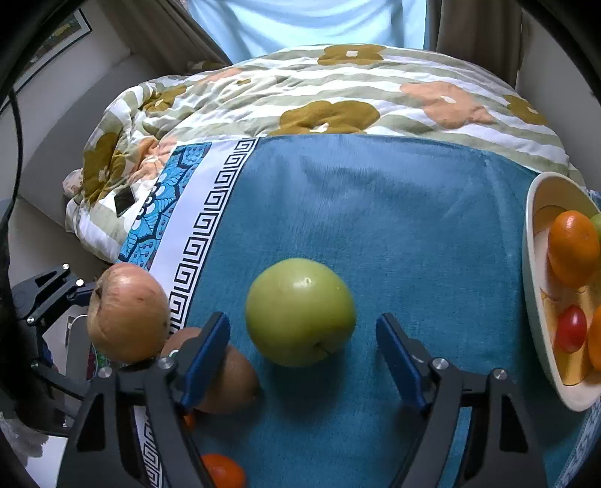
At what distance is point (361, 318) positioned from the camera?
0.13 meters

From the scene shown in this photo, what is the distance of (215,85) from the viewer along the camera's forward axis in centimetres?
69.2

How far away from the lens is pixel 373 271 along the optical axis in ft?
0.46

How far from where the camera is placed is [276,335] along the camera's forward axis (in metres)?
0.10

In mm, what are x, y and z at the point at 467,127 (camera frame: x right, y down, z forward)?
(434, -334, 410)

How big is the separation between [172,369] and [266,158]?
194 mm

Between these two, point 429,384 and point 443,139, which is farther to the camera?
point 443,139

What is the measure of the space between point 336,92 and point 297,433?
0.72 metres

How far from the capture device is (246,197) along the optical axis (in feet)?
0.62

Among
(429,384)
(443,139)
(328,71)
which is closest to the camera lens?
(429,384)

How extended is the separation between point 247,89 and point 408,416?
92.4 cm

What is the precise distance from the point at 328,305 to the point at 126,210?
2.322 feet

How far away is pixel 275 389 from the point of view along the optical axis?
0.404 feet

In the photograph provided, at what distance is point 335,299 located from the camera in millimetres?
97

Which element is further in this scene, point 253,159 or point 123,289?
point 253,159

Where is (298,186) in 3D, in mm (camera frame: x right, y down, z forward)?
(-2, -56, 181)

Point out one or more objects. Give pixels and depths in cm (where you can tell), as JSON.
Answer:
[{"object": "floral quilt", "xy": [301, 90], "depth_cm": 59.5}, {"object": "white bowl", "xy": [533, 263]}, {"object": "green apple", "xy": [301, 312], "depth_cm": 9.3}, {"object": "red cherry tomato", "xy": [571, 329]}]

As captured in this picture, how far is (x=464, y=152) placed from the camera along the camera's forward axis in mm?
160
